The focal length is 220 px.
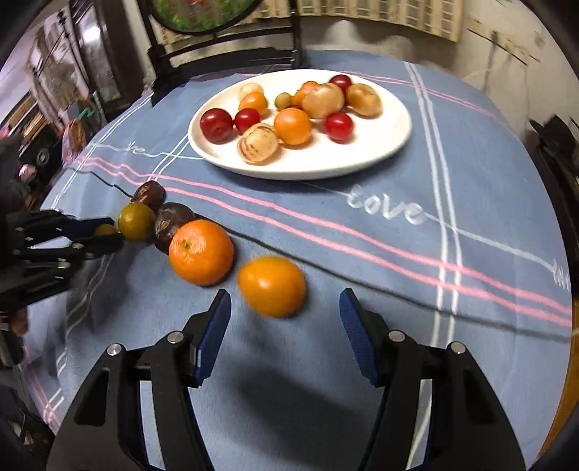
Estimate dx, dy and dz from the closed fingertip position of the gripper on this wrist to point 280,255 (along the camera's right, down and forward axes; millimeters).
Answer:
(-5, -23, 31)

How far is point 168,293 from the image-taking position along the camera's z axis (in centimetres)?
15.7

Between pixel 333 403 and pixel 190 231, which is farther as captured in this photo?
pixel 190 231

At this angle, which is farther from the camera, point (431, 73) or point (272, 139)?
point (431, 73)

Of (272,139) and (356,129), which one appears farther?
(356,129)

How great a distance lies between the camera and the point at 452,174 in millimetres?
173

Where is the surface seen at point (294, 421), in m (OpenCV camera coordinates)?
(0.004, 0.114, 0.102)

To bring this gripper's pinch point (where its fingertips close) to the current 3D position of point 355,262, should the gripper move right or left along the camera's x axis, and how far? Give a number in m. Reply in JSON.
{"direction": "right", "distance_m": 0.047}

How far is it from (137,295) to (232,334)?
0.098m

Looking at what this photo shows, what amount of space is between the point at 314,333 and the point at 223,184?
6.13 inches

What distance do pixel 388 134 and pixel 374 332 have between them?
0.199 metres

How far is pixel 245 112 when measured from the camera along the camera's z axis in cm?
21.9

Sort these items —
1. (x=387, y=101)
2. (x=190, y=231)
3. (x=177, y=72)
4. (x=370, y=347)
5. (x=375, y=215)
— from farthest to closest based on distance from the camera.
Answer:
(x=177, y=72) > (x=387, y=101) > (x=375, y=215) > (x=190, y=231) > (x=370, y=347)

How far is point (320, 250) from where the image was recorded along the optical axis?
0.519 ft

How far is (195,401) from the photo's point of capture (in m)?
0.112

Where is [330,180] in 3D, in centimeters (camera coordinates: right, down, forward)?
(3.9, -5.0, 19.1)

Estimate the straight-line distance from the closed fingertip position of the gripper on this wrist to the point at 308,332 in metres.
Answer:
0.028

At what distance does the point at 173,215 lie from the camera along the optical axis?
0.169 m

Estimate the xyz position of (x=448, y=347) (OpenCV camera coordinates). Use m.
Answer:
(0.062, 0.042, 0.060)

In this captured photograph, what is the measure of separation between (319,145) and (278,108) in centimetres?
9.0

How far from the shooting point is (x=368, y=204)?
17.2cm

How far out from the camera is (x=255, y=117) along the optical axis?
221 mm

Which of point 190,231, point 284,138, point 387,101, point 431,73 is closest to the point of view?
point 190,231

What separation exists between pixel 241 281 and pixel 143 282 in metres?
0.106

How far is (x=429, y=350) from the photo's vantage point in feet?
0.221

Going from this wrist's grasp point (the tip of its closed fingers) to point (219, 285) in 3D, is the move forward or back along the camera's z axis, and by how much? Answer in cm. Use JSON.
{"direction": "forward", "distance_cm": 2.6}

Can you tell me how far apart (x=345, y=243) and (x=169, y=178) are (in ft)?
0.662
